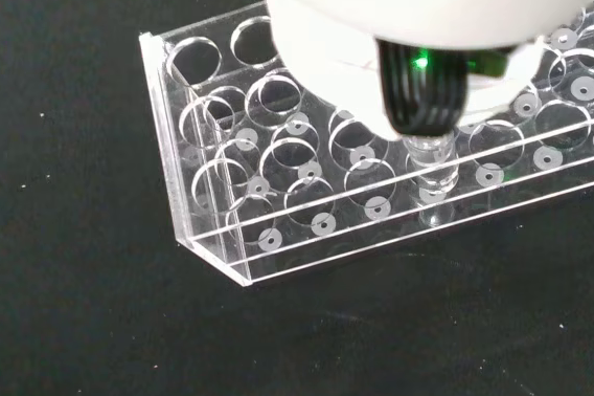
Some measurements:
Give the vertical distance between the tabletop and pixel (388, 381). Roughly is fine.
0.00 metres
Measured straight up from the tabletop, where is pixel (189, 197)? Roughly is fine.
0.07 metres
